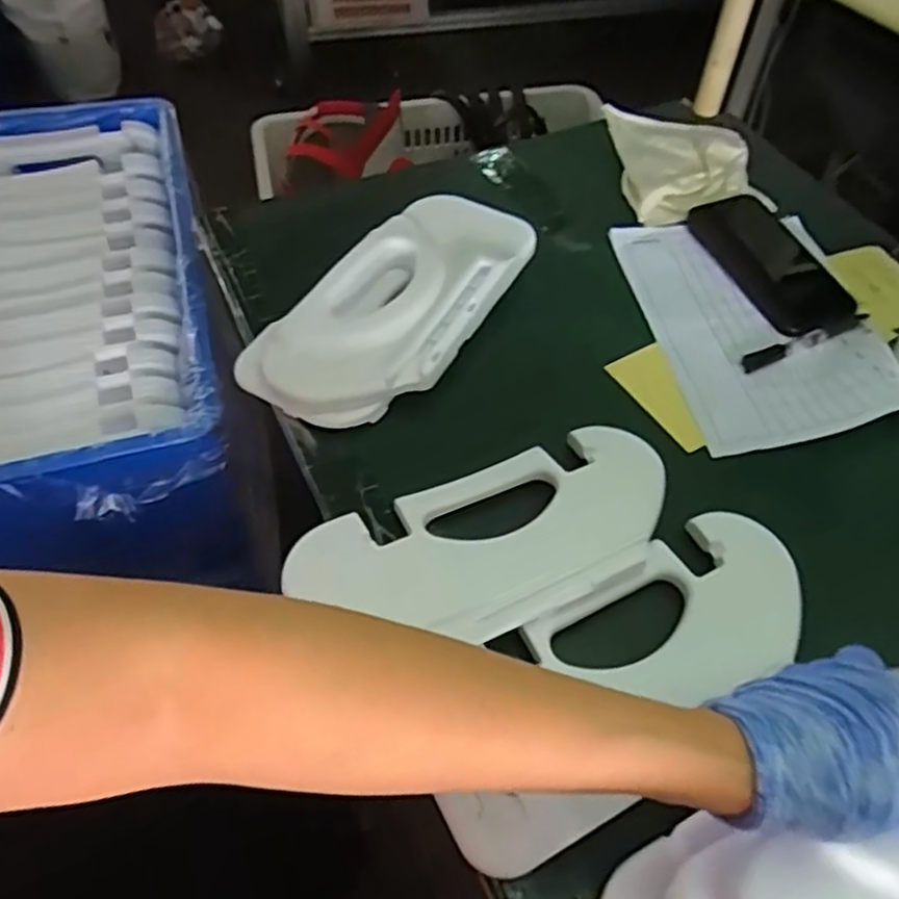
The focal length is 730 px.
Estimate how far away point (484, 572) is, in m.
0.450
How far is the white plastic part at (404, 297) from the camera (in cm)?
59.6
